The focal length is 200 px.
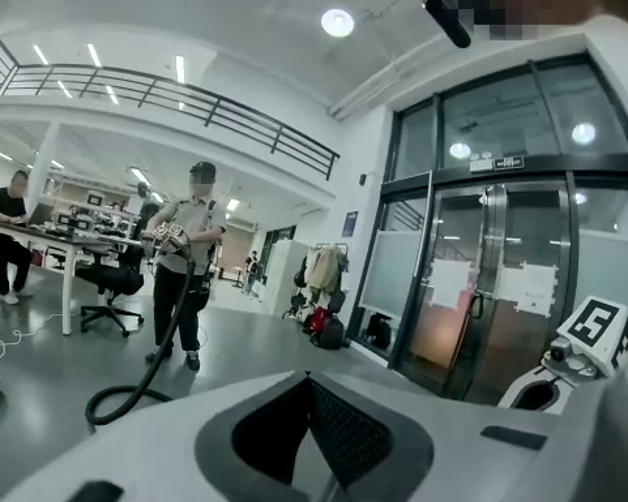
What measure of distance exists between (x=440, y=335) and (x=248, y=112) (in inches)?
192.21

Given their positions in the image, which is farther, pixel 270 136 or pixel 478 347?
pixel 270 136

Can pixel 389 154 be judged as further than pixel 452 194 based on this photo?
Yes

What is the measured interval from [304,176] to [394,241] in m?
2.08

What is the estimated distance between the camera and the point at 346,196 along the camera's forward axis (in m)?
3.78

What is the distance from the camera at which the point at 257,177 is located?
11.386ft

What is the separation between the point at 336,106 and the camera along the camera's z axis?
4193mm

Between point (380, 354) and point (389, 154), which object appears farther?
point (389, 154)

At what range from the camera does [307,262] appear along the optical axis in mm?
3651

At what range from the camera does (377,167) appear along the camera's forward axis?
11.019 ft

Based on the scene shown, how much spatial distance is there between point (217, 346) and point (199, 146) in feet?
10.12

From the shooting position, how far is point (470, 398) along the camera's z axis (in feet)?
4.57

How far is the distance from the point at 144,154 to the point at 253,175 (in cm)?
232.5

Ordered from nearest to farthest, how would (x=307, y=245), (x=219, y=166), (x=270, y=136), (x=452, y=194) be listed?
(x=452, y=194) → (x=219, y=166) → (x=270, y=136) → (x=307, y=245)

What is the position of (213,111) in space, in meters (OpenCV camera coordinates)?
(-1.810, -2.656, 3.059)

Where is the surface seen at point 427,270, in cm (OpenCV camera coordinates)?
(147.7, 22.6, 235.8)

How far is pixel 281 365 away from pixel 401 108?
4994 mm

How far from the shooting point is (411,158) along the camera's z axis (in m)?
3.21

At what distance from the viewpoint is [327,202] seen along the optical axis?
163.07 inches

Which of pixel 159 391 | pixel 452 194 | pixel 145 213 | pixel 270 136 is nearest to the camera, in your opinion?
pixel 159 391

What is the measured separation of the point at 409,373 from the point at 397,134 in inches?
164.17

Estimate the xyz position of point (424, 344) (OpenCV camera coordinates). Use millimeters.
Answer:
(1380, 1118, 2066)

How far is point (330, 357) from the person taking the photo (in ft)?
7.43
